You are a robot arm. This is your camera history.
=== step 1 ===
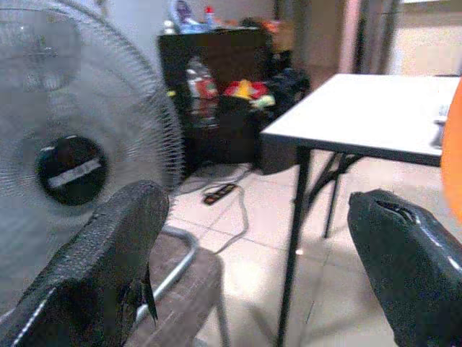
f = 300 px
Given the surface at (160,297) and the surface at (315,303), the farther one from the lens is the surface at (315,303).
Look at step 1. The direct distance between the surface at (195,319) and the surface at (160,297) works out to 3.5 inches.
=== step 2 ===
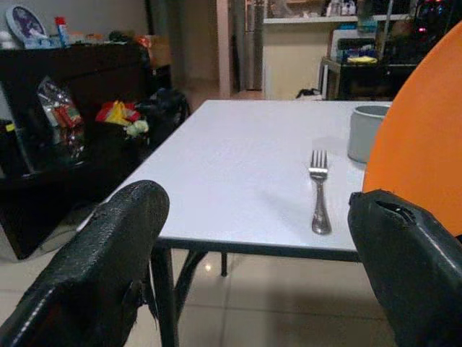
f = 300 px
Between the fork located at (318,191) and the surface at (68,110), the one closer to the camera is the fork located at (318,191).
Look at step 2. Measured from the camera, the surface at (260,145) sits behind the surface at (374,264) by 19.8 inches.
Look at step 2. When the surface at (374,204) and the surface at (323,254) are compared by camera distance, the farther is the surface at (323,254).
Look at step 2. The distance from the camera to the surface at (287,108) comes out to 33.3 inches.
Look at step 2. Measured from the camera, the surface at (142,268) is 3.1 inches away.
